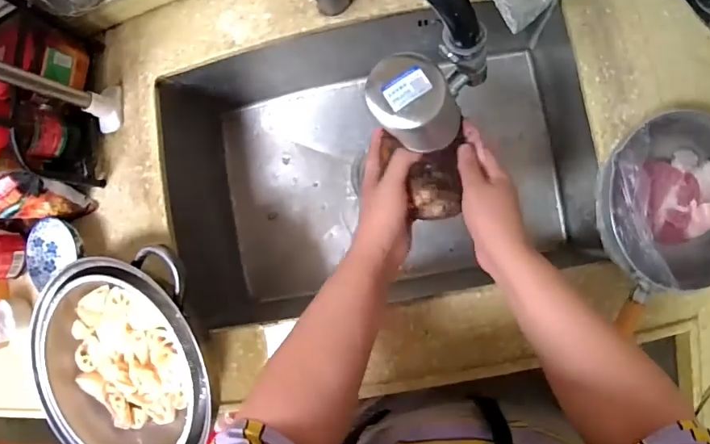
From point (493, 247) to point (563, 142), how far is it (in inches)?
14.48

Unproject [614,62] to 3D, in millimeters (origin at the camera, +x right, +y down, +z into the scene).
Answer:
(320, -206, 544)

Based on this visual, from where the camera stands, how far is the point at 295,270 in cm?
87.4

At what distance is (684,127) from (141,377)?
756 millimetres

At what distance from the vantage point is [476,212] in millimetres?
470

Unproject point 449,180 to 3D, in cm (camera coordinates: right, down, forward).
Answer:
(9.8, -4.3, 51.2)

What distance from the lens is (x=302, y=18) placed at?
2.009 feet

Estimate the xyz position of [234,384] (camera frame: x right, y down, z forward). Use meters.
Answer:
(-0.160, 0.207, 0.611)

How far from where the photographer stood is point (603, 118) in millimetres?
542

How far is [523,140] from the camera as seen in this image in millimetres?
803

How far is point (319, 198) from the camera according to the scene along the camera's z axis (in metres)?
0.847

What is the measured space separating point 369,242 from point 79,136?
0.463 m

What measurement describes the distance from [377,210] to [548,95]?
43.4cm

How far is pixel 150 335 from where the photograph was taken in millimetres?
597

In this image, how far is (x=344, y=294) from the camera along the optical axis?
0.450 metres

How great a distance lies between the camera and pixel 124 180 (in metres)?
0.644

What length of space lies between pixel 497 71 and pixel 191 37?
49.2 centimetres
